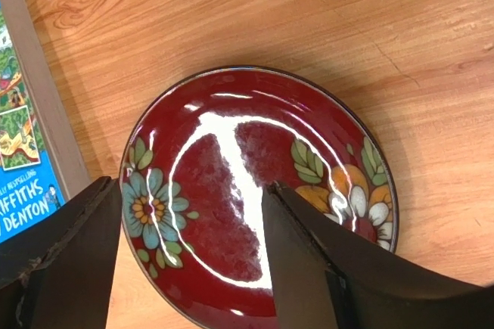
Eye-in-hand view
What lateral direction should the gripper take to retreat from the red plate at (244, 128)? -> Left.
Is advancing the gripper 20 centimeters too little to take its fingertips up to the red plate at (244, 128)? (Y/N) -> N.
